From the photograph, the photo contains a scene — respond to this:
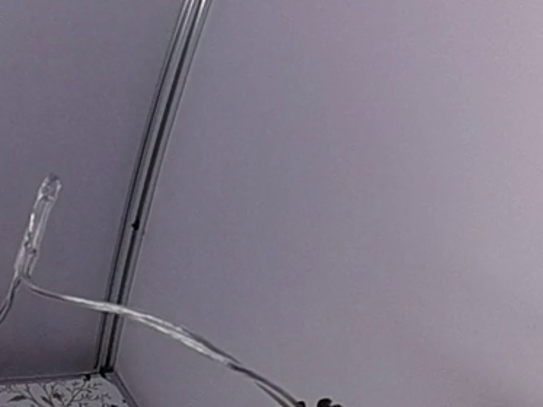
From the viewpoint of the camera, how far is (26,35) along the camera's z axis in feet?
1.902

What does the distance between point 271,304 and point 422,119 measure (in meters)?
0.265

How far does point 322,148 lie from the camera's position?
0.510 metres

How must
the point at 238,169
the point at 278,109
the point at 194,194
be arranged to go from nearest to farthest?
the point at 278,109 < the point at 238,169 < the point at 194,194

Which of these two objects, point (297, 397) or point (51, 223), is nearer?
point (297, 397)

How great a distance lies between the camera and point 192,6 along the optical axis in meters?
0.695

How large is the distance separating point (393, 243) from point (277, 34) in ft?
0.971

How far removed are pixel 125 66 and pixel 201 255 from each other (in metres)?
0.296

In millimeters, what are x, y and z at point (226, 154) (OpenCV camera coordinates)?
(-58, -62, 631)

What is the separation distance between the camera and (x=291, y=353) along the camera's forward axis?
0.524 m

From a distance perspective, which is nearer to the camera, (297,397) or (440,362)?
(440,362)

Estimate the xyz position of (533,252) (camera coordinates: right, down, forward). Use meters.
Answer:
(0.199, 0.040, 0.341)

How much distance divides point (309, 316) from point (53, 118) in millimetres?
443

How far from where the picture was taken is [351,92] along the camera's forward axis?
48.5 cm

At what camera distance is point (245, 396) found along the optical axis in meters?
0.577

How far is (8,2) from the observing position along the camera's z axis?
0.545m

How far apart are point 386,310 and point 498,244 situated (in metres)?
0.124

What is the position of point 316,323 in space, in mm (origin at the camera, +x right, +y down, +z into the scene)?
(46, 124, 501)

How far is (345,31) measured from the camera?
0.496 meters

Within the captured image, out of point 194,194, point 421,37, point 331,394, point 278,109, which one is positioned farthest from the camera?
point 194,194

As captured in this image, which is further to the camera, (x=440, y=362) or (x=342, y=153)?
(x=342, y=153)

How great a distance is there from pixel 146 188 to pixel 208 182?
159mm

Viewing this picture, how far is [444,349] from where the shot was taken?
39.1 centimetres
